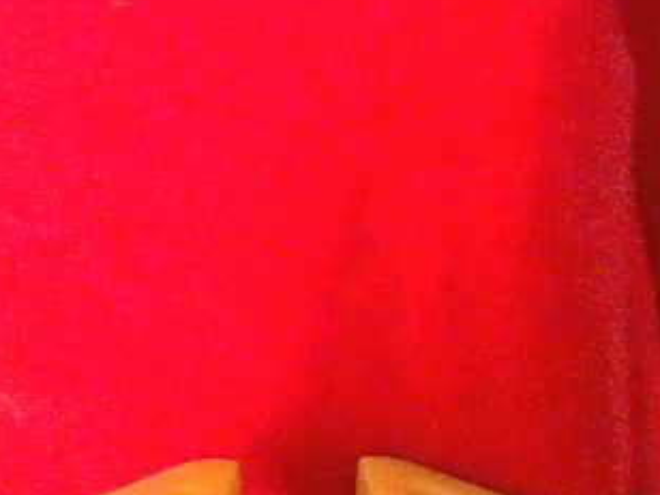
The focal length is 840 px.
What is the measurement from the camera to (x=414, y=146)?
8.2 centimetres

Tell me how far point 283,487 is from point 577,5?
2.53 inches

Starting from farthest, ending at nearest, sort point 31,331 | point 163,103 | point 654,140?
point 31,331 → point 163,103 → point 654,140

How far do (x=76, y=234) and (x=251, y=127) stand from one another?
0.108 feet

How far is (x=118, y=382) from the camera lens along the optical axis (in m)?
0.113

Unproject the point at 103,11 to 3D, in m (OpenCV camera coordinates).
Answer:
(-0.027, -0.028, 0.098)

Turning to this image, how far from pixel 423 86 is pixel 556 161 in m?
0.015

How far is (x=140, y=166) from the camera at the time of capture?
0.337 feet

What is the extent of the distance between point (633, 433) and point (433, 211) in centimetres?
2.7

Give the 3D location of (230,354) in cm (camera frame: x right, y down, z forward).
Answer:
(-1.2, 1.3, 10.2)

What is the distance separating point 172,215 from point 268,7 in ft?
0.095

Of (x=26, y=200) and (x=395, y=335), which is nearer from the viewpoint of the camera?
(x=395, y=335)

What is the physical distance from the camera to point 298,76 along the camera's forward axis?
8.8cm

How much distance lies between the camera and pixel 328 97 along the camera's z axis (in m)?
0.087

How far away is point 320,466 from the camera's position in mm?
99

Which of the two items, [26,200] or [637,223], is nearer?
[637,223]

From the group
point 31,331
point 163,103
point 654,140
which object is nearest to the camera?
point 654,140

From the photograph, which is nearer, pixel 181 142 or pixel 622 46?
pixel 622 46

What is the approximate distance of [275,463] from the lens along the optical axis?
10.3 centimetres

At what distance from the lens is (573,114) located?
0.241ft

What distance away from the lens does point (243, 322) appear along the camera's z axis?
0.100 meters

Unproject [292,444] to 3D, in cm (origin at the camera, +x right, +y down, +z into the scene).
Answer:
(-0.5, 2.3, 10.0)
